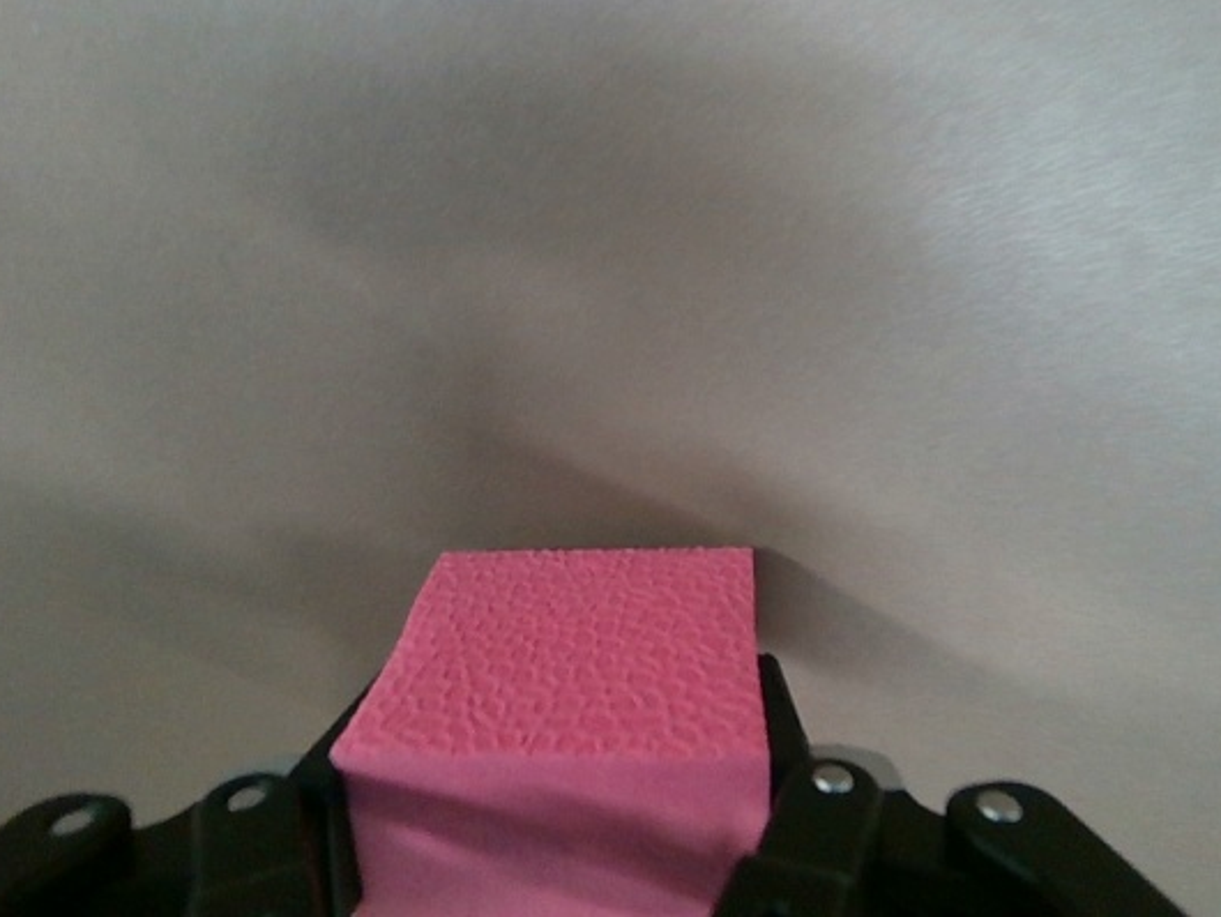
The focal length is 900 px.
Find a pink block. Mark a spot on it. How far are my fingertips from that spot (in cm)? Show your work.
Where the fingertips would meet: at (580, 692), depth ≈ 16.4 cm
Pink block: at (554, 749), depth ≈ 12.1 cm
Ahead = object depth − fingertip depth = 12.1 − 16.4 = -4.3 cm
Right of the fingertips ≈ -0.1 cm
Down from the fingertips ≈ -0.8 cm
Distance = √(ahead² + right² + down²) = √((-4.3)² + (-0.1)² + (-0.8)²) = 4.4 cm
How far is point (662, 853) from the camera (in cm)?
12.2
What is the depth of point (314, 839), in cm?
10.3
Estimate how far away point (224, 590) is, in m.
0.199
